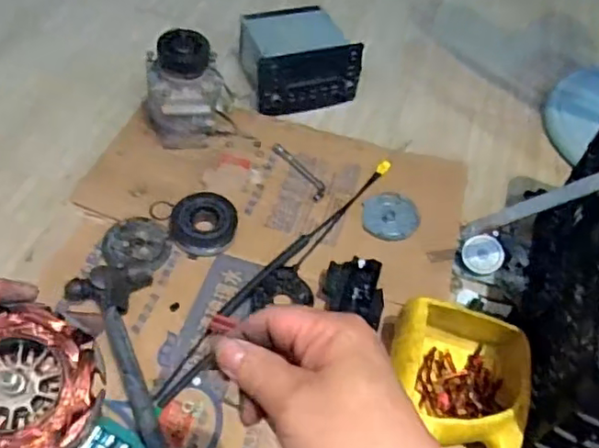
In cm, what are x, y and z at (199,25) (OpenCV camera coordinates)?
(-23.2, -46.3, 139.7)

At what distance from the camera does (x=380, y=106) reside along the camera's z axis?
1.213m

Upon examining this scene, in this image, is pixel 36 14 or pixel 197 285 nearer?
pixel 197 285

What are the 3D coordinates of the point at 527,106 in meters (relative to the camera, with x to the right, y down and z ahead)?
(0.507, -0.262, 1.331)

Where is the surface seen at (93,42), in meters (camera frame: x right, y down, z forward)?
(-0.452, -0.398, 1.315)

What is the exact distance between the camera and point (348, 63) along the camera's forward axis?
1.173 m

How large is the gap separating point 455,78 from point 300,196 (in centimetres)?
56.7

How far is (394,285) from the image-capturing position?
0.949 m

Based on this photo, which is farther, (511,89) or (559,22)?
(559,22)

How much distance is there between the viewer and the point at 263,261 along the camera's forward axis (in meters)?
0.972

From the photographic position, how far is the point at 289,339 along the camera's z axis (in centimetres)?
30.1

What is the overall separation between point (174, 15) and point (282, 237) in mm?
715

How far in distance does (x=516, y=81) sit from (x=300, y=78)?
548 mm

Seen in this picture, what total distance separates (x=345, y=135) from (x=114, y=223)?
472 mm

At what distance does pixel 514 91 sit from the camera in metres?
1.366

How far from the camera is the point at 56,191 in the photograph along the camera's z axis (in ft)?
3.381

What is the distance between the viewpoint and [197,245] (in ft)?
3.172

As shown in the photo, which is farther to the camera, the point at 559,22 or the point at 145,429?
the point at 559,22

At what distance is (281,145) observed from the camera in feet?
3.726

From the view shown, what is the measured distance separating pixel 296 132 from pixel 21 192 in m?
0.505

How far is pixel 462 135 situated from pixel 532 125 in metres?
0.204

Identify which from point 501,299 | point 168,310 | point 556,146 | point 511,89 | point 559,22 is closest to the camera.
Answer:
point 168,310

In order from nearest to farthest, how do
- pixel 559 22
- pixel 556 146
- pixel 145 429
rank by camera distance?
pixel 145 429 → pixel 556 146 → pixel 559 22
